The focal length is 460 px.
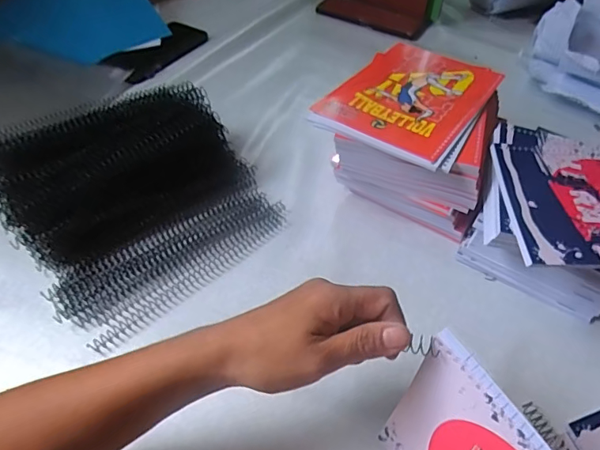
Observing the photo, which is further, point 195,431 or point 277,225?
point 277,225

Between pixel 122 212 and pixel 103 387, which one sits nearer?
pixel 103 387

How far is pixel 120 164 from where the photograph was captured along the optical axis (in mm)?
502

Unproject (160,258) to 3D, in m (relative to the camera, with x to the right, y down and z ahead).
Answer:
(-0.141, 0.034, 0.492)

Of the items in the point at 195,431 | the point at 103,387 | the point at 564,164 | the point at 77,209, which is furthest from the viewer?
the point at 77,209

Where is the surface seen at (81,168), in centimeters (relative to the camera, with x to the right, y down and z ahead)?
(-21.6, -5.7, 48.9)

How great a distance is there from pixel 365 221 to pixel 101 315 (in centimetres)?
28.8

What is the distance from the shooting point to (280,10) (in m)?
0.88

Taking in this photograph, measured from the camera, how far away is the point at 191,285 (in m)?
0.47

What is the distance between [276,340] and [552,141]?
0.37m

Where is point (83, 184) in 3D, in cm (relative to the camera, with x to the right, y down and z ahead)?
(-21.3, -4.0, 48.5)

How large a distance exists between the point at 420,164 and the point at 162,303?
0.28m

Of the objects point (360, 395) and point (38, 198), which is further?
point (38, 198)

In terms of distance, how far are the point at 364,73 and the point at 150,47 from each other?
38.8 centimetres

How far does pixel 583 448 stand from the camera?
1.119ft

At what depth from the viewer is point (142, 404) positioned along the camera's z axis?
0.905 ft

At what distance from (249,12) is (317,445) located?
770 mm

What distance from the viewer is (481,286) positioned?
1.519 ft

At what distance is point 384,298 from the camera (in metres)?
0.28

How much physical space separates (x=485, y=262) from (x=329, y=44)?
1.685 ft

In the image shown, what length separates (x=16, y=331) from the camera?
0.44 metres

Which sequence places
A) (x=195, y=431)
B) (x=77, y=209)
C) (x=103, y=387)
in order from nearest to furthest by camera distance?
1. (x=103, y=387)
2. (x=195, y=431)
3. (x=77, y=209)

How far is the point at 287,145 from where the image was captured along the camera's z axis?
0.62 m
